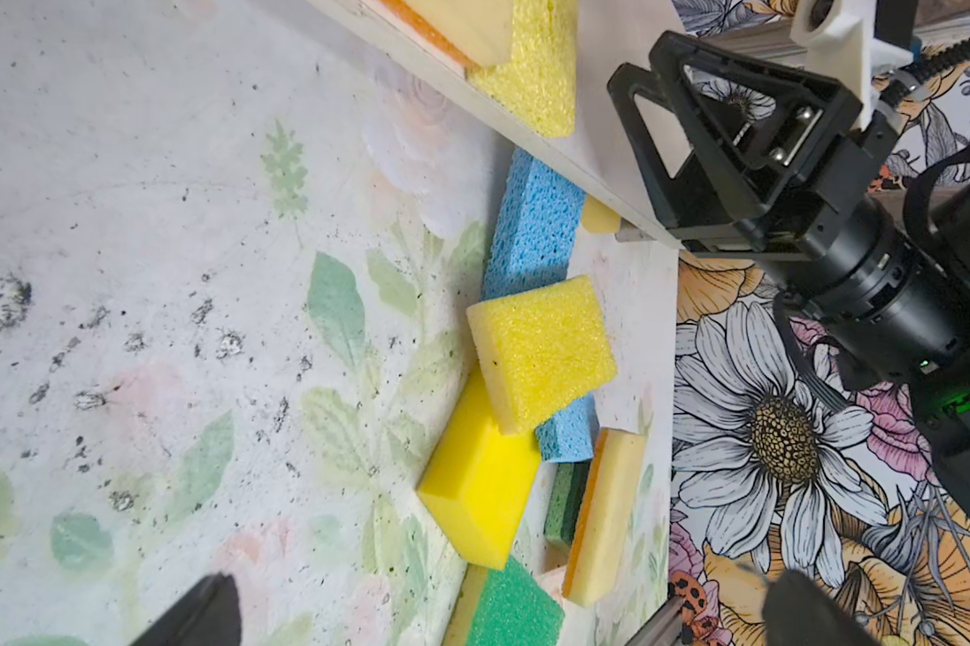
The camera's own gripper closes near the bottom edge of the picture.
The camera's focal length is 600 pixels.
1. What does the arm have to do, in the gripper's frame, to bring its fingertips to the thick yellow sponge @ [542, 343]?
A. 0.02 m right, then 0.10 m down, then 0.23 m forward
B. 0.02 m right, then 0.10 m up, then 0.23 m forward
A.
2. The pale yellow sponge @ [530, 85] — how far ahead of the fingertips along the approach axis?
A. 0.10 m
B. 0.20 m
B.
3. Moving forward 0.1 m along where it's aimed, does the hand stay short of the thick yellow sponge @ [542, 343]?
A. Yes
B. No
A.
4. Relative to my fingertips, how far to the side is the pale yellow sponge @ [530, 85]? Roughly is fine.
0.01 m right
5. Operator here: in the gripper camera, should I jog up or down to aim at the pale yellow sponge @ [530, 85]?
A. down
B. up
B.
